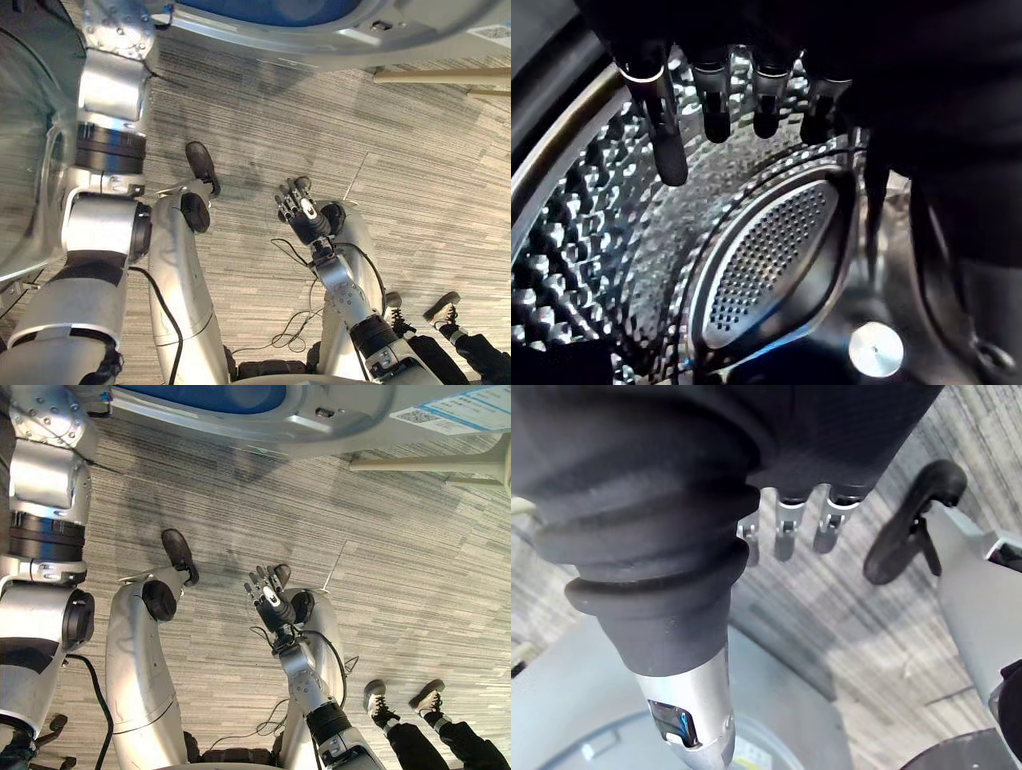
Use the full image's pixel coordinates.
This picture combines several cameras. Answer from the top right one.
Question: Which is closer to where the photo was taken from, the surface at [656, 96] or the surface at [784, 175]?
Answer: The surface at [656, 96].

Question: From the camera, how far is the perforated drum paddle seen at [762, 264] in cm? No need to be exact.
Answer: About 51 centimetres.

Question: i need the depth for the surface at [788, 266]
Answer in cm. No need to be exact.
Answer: About 52 centimetres.

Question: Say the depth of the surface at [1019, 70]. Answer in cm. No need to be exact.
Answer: About 5 centimetres.

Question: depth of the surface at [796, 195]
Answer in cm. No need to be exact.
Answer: About 50 centimetres.

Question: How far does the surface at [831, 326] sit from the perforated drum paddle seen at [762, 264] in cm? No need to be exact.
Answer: About 14 centimetres.

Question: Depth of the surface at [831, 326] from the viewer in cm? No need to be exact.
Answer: About 49 centimetres.

